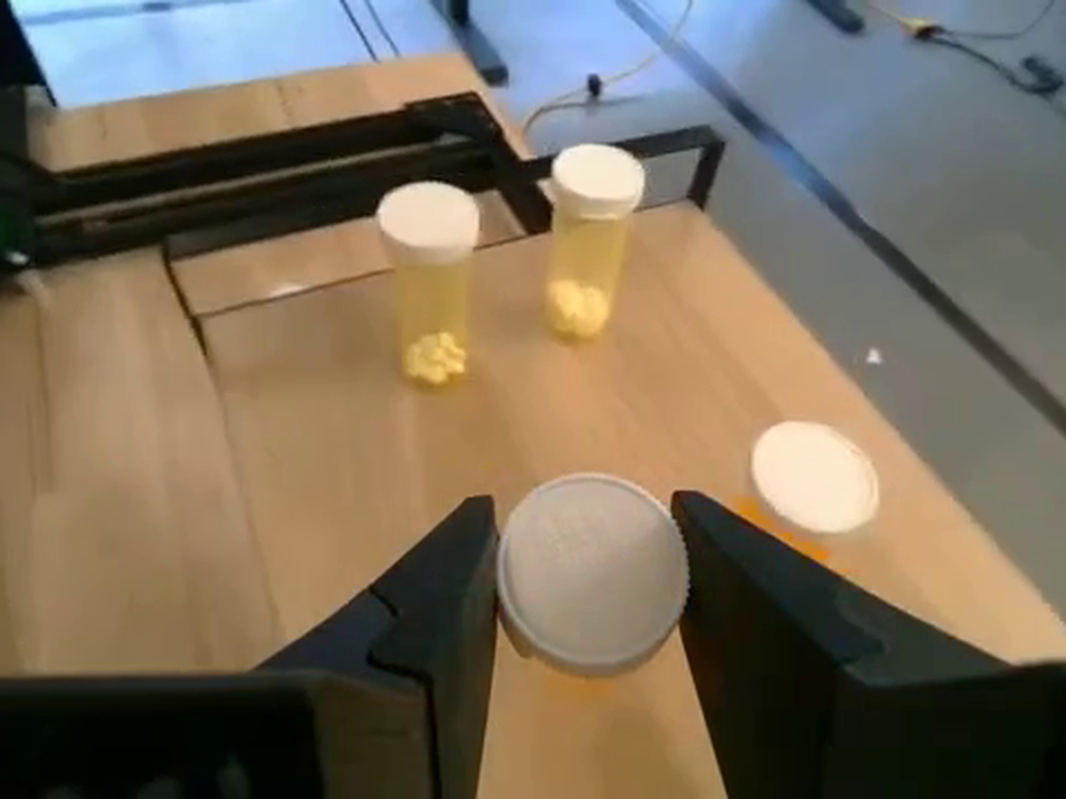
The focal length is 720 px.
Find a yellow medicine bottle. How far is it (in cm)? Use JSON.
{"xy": [600, 176], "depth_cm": 20.2}
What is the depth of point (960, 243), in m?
1.863
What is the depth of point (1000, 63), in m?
2.454
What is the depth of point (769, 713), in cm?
7.1
